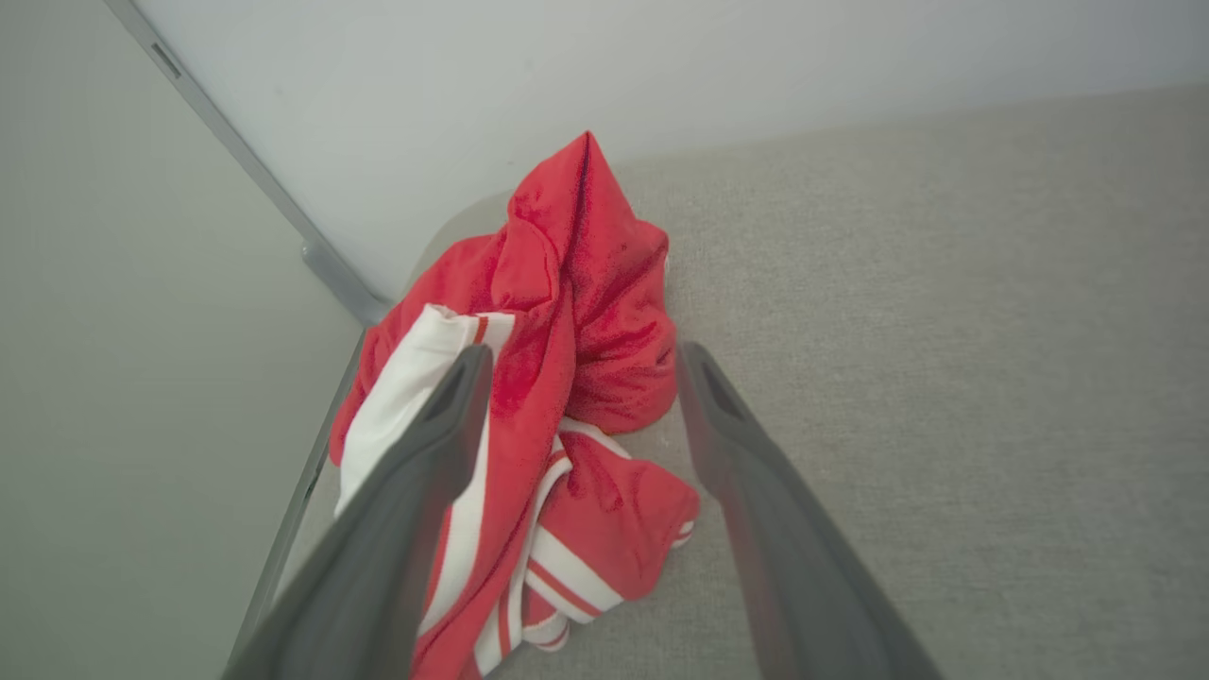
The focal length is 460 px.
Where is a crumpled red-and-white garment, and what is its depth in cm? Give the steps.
Location: (604, 283)
Endpoints: (459, 241), (596, 617)
Size in the image = √((596 - 459)² + (617 - 241)²) = 400 px
True size ≈ 18.5 cm
Distance = focal length · true size / size in the image = 460 · 18.5 / 400 = 21.3 cm
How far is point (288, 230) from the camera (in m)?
0.63
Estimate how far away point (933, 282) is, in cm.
23.1
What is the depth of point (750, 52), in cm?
45.2
